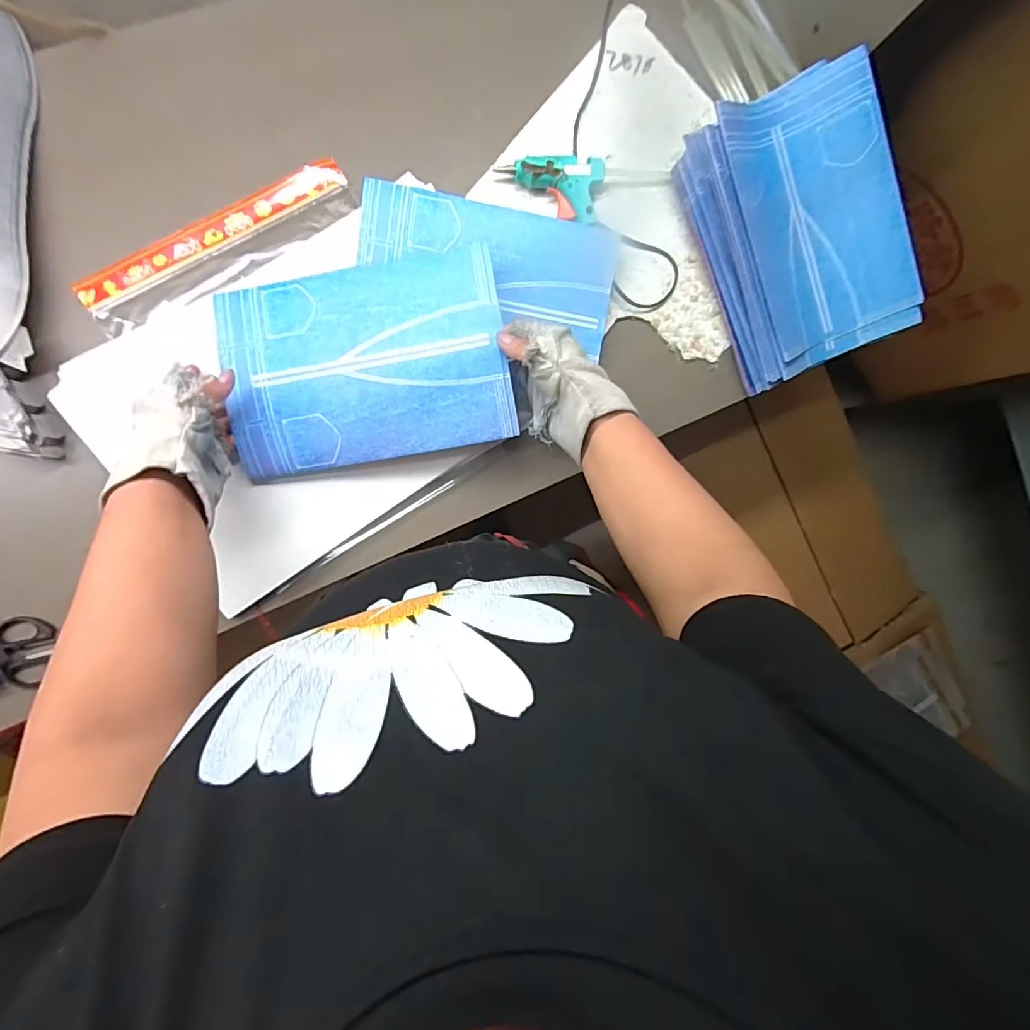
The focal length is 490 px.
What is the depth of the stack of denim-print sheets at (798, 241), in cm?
58.6
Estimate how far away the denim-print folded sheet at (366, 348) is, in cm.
50.2
